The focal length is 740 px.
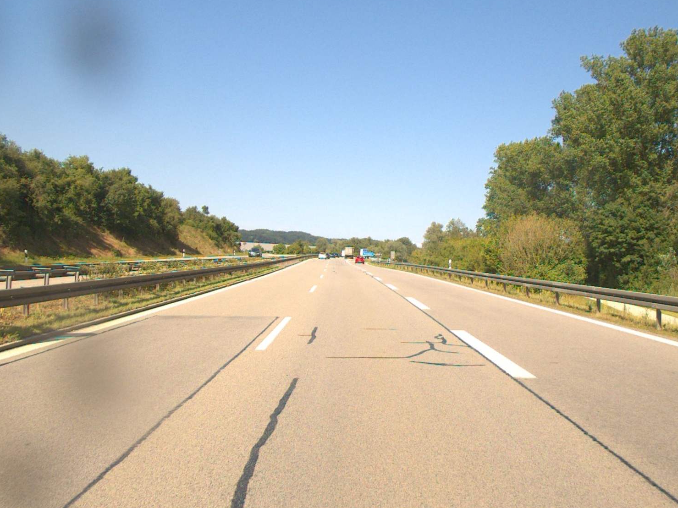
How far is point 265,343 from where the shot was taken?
41.8ft

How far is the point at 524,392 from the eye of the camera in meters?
8.33

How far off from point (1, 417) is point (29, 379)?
205 cm

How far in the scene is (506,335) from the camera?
562 inches

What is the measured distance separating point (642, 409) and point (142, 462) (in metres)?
4.93

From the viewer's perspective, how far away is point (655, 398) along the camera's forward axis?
8.01 metres

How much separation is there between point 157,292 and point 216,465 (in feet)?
60.8

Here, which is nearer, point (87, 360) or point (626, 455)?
point (626, 455)

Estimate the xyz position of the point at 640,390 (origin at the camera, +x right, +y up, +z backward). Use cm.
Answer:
(347, -150, -841)

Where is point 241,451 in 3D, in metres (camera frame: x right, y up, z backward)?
(-0.75, -1.45, -5.72)

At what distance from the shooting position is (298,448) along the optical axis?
5.98 metres

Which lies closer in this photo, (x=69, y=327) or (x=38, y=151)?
(x=69, y=327)

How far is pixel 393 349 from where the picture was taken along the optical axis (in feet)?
39.6

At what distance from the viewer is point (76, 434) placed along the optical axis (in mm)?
6235

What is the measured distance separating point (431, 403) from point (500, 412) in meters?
0.73

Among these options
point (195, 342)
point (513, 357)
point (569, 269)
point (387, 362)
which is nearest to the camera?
point (387, 362)

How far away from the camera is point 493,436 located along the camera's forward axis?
6.27 meters

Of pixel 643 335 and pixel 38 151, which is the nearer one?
pixel 643 335

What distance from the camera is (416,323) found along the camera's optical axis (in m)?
16.6

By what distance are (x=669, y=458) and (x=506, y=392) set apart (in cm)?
283

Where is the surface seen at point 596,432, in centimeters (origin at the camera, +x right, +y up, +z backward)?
(222, -147, -632)

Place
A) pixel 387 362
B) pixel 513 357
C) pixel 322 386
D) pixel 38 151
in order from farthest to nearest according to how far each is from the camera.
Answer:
pixel 38 151 > pixel 513 357 > pixel 387 362 > pixel 322 386

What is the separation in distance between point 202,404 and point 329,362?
3134 mm
